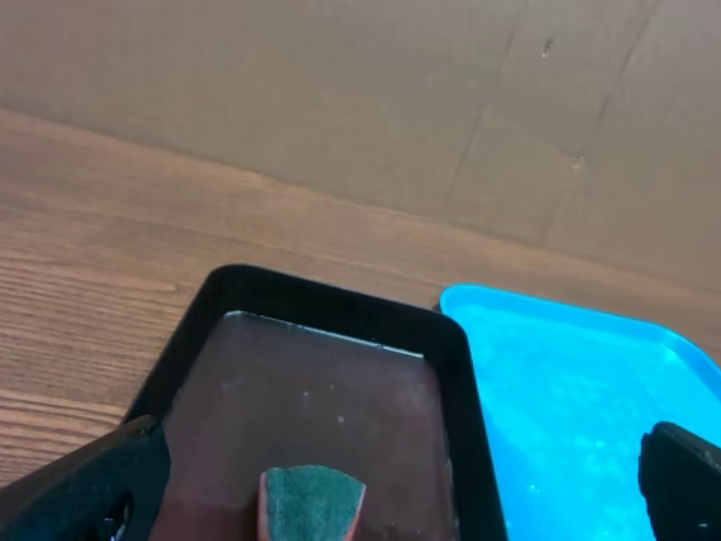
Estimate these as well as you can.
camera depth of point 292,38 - 53.3 centimeters
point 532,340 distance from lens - 44.2 centimeters
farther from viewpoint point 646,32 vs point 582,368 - Point 646,32
